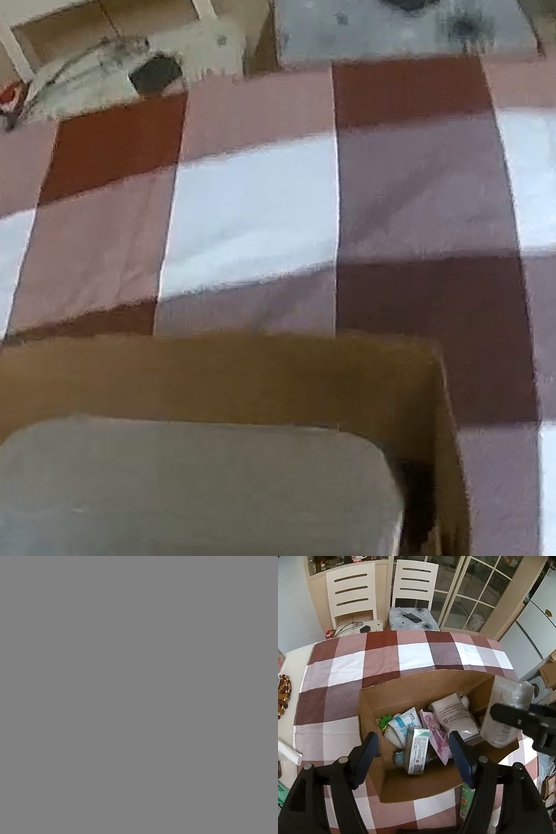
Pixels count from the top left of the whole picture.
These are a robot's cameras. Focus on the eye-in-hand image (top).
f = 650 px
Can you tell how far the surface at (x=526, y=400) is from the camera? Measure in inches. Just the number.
11.5
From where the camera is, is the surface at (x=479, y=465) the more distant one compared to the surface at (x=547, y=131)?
no
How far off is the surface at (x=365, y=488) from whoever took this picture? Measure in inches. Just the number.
3.5
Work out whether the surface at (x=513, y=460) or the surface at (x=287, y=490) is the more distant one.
surface at (x=513, y=460)
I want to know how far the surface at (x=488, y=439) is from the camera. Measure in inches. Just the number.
11.3
